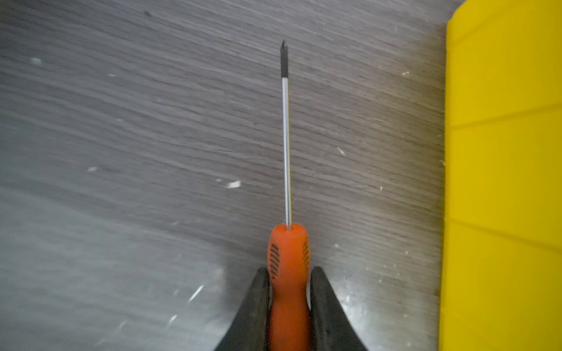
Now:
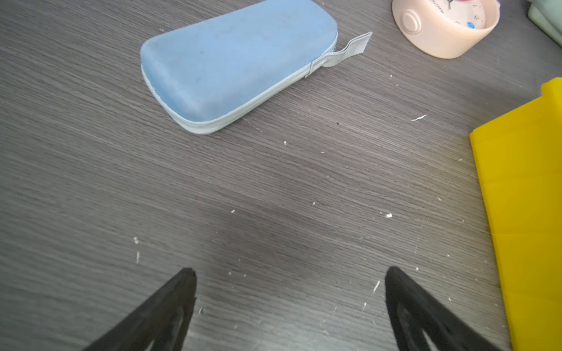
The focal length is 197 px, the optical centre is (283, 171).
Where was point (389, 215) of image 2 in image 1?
[235, 184]
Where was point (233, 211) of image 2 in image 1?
out of view
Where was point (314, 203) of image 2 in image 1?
[93, 168]
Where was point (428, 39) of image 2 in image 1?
out of view
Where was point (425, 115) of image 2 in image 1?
out of view
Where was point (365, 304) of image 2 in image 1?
[176, 315]
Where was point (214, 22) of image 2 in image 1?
out of view
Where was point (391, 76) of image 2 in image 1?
out of view
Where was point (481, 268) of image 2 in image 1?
[392, 262]
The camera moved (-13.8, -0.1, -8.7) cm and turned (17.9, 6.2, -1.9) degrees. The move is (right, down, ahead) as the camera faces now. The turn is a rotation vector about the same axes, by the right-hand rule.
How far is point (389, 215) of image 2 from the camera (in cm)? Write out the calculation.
In image 1: (235, 184)
Lens distortion: small
Without the rotation = (235, 184) rotated by (-17.9, -6.2, 1.9) degrees = (205, 249)
Shift in x = 205 - 389 = -184 px
Pixels from centre = 205 - 283 = -78 px
Depth = (focal length * move right - pixels from centre * move ahead) / shift = (197 * (-13.8) - (-78) * (-8.7)) / (-184) = (-2718.6 - 678.6) / (-184) = -3397.2 / (-184) = 18.5 cm
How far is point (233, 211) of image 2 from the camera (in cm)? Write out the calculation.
In image 1: out of view, so can't triangulate
Depth ≈ 15.8 cm
